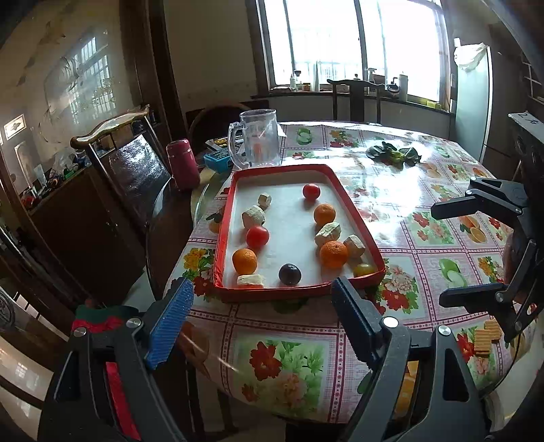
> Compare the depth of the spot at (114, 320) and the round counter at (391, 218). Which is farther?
The spot at (114, 320).
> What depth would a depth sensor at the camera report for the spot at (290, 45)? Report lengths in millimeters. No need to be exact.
1336 millimeters.
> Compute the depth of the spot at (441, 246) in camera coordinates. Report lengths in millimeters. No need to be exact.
249 millimeters.
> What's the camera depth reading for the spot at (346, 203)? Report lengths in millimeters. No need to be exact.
340 millimeters.
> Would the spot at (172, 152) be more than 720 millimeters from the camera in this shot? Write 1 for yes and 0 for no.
0
